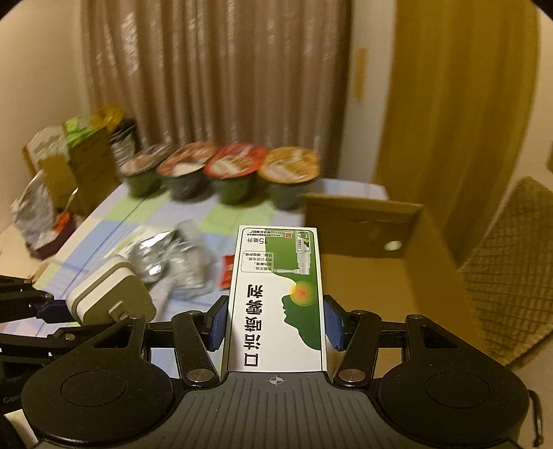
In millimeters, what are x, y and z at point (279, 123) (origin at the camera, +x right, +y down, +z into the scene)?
(27, -682, 1401)

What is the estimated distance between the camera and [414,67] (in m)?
0.47

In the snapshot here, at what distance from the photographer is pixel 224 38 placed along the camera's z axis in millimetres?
1095

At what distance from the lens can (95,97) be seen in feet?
4.35

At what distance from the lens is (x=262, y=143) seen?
1515 mm

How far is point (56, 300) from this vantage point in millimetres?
141

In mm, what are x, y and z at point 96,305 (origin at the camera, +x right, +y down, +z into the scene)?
(-122, 44, 144)

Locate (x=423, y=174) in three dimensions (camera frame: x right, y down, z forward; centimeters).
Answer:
(43.1, -19.4, 64.8)

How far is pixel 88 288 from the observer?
14.9 cm

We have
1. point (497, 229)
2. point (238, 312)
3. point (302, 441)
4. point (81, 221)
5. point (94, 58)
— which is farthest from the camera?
point (94, 58)

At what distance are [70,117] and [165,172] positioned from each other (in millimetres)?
1593

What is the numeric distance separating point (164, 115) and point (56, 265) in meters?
1.25

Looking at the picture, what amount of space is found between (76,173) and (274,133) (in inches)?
43.73

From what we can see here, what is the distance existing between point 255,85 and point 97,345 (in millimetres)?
1543

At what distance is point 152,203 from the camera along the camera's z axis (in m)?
0.62

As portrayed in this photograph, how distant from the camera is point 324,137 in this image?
140.8 cm

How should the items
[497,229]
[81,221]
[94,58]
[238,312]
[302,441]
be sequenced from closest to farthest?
1. [302,441]
2. [238,312]
3. [497,229]
4. [81,221]
5. [94,58]

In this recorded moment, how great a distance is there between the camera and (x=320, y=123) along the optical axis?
135.8 cm

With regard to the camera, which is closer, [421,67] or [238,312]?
[238,312]

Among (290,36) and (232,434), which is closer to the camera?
(232,434)

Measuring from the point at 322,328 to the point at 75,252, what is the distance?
0.61 meters

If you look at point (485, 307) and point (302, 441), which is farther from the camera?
point (485, 307)

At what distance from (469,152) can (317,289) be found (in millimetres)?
751
